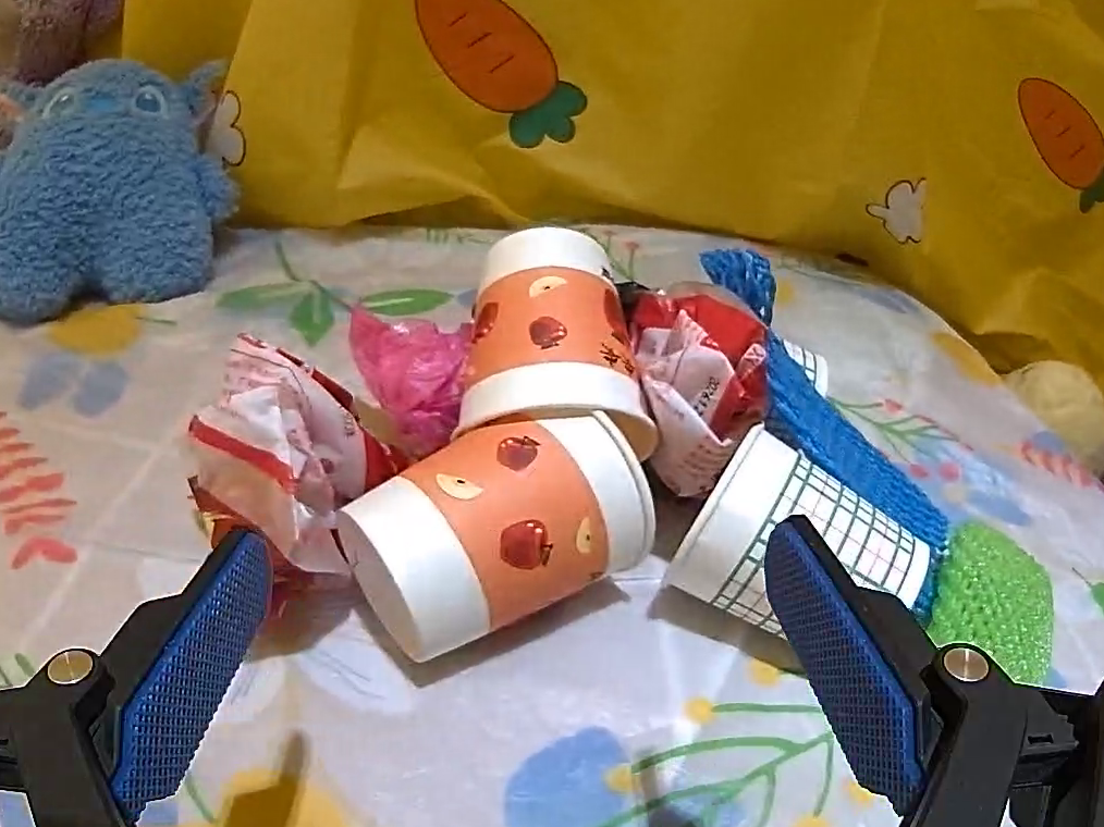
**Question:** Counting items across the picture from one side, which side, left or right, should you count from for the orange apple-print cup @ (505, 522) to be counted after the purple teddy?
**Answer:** Left.

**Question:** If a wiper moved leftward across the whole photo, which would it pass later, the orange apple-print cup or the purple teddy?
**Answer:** The purple teddy.

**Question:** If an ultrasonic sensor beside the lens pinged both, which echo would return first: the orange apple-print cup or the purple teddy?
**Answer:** The orange apple-print cup.

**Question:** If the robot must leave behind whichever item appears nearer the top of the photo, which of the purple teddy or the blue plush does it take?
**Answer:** The blue plush.

